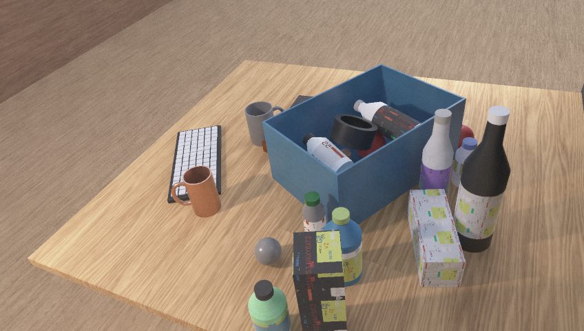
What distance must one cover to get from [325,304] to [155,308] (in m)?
0.37

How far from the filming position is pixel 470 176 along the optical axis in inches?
28.48

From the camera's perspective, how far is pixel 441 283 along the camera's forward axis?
2.506ft

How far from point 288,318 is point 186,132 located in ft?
2.35

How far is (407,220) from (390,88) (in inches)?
15.23

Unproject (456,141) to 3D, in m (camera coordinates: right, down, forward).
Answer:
(0.394, -0.058, 1.005)

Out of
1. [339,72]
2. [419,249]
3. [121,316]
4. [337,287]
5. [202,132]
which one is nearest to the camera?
[337,287]

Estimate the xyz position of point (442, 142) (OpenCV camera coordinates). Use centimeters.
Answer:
(29.3, -4.5, 81.9)

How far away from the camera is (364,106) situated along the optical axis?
1048 mm

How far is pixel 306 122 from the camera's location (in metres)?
1.04

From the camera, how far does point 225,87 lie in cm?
147.0

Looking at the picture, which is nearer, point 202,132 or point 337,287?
point 337,287

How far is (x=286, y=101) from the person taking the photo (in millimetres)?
1353

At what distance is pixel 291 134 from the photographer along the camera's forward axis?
102.8 cm

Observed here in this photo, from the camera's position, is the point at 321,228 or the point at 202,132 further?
the point at 202,132

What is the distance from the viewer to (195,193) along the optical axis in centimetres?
93.4

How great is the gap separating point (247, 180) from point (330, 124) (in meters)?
0.26
